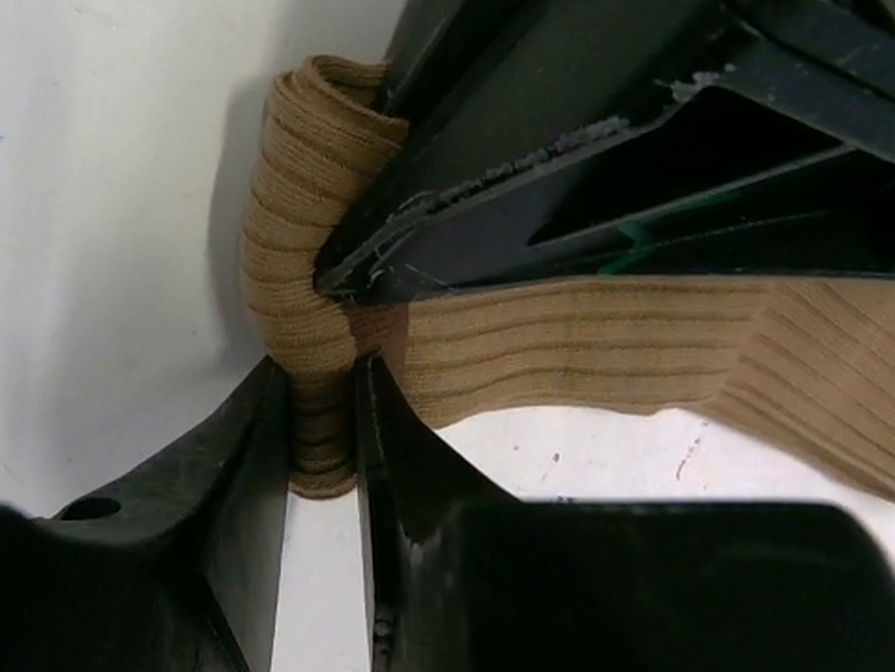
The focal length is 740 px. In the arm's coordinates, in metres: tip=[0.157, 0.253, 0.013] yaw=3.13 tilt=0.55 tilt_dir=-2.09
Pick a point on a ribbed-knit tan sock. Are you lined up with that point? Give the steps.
Ribbed-knit tan sock: at (817, 365)
Where the gripper would land: (322, 368)
Error right in the picture ≈ 0.135 m
Error up in the picture ≈ -0.022 m
Picture right, in the arm's axes = (cos(yaw), sin(yaw)) = (cos(3.13), sin(3.13)) = (-1.000, 0.012)
Picture up, in the arm's axes = (-sin(yaw), cos(yaw)) = (-0.012, -1.000)
Move = error right × picture right + error up × picture up = 0.135 × (-1.000, 0.012) + (-0.022) × (-0.012, -1.000) = (-0.135, 0.024) m
Goal = tip + move = (0.157, 0.253) + (-0.135, 0.024) = (0.022, 0.277) m
Length of the move = √((-0.135)² + 0.024²) = 0.137 m
Lined up (within 0.02 m)? 0.137 ≥ 0.02, so no
